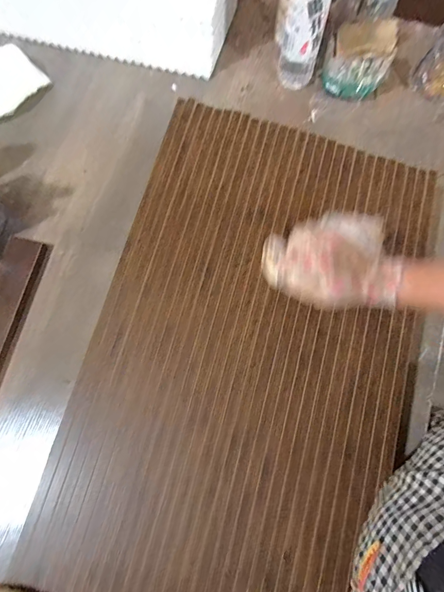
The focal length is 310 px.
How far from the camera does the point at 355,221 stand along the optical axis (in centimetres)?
46.2

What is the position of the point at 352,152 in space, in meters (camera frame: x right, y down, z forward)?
(0.199, -0.209, 0.530)

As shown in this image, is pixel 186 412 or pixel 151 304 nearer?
pixel 186 412

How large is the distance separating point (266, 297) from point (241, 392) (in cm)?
13.7

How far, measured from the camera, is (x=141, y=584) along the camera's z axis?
11.91 inches

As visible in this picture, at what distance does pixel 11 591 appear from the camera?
11.69 inches

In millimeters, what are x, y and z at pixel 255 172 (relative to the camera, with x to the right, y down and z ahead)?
(50, -179, 521)

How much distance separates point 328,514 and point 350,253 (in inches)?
12.74

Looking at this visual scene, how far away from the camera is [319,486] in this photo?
0.348 meters

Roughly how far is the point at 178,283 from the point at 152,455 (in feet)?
0.768

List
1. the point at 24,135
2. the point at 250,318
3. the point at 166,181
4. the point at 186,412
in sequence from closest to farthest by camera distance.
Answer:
the point at 186,412 → the point at 250,318 → the point at 166,181 → the point at 24,135

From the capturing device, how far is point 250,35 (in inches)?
28.68

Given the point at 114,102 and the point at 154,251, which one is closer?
the point at 154,251

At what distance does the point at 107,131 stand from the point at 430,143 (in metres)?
0.595

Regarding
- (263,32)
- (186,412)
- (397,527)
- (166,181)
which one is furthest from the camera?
(263,32)

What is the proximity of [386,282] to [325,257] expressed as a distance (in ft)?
0.263

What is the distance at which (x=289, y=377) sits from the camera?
39.9 cm

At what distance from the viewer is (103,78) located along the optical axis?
26.50 inches

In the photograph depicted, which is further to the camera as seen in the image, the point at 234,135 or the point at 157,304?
the point at 234,135

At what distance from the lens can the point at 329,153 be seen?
0.530 metres

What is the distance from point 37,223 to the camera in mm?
561

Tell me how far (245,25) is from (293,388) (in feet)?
2.395

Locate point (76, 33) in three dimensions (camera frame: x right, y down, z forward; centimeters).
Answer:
(-28.8, -49.8, 71.4)
